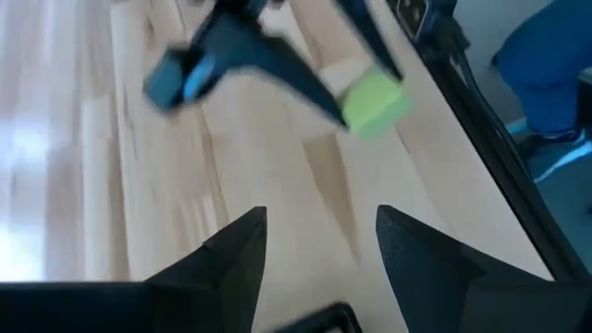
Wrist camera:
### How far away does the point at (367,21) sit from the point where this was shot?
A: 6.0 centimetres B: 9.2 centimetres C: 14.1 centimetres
C

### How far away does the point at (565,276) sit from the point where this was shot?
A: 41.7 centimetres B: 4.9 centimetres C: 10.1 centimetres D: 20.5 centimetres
D

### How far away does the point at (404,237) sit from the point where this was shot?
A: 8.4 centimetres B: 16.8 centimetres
A

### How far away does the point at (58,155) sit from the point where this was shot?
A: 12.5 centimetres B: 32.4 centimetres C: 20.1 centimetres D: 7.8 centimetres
B

